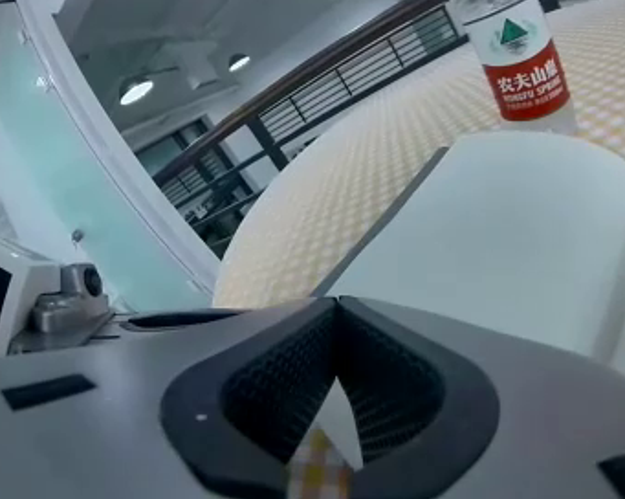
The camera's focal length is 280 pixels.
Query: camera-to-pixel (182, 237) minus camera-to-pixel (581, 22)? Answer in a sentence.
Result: Along the viewing axis, pixel (182, 237) lies beyond pixel (581, 22) by 124.2cm.
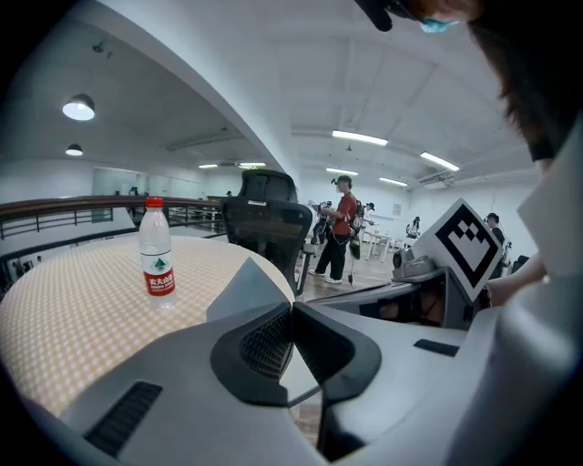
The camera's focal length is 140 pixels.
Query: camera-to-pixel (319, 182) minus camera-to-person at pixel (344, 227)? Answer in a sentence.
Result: Along the viewing axis, pixel (319, 182) lies beyond the person at pixel (344, 227) by 319.1cm.
